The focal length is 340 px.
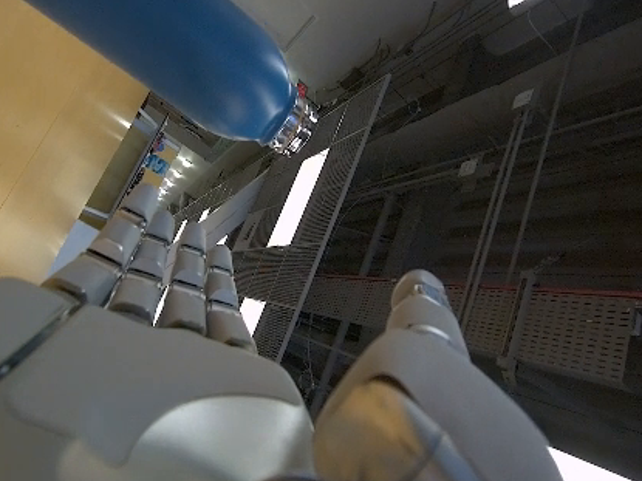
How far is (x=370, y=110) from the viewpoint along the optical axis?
3.891 meters

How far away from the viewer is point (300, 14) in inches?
213.77

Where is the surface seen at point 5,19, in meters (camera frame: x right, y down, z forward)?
(-0.267, -0.176, 0.245)

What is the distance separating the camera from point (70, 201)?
2.915ft

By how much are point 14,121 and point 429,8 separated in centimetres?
560.3

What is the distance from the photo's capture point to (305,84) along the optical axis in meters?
6.214

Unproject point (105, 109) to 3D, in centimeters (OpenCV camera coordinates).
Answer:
(-55.6, -31.8, 79.9)

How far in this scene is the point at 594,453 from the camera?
1.991 metres

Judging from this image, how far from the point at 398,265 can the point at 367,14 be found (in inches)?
139.21

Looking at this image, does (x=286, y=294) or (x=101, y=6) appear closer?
(x=101, y=6)

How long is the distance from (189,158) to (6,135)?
22.460 feet

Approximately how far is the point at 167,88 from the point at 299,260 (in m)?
3.364

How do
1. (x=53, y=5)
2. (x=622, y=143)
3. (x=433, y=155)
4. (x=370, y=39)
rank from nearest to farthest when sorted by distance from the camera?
(x=53, y=5) → (x=622, y=143) → (x=433, y=155) → (x=370, y=39)

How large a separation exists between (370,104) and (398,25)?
6.370 ft

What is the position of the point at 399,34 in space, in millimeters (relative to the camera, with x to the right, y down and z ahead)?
(1038, -2680, 5280)

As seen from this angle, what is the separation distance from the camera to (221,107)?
0.654 ft

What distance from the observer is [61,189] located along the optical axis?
724mm

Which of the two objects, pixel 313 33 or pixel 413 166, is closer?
pixel 413 166

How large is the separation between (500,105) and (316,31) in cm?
319.3

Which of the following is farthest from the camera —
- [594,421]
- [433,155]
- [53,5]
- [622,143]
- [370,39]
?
[370,39]

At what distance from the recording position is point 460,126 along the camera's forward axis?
150.55 inches

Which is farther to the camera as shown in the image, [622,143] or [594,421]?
[622,143]

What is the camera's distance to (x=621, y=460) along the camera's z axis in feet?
6.407
